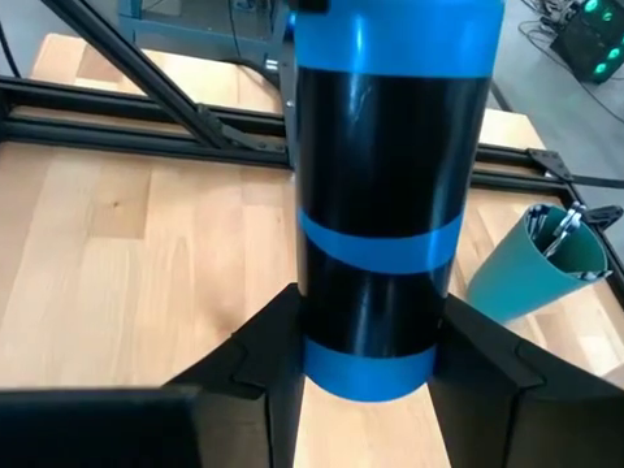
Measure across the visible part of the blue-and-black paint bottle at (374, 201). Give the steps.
Physical size: about 3.2 cm
Endpoints: (297, 201), (466, 201)
Size in pixels = 466 - 297 = 169 px
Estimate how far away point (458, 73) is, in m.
0.07
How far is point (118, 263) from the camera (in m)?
0.38
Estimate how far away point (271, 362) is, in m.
0.07
